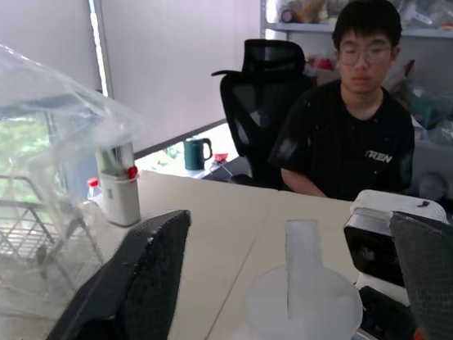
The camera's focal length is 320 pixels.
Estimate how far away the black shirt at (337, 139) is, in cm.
107.2
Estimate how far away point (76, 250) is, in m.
0.35
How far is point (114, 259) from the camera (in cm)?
6.9
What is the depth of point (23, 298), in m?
0.32
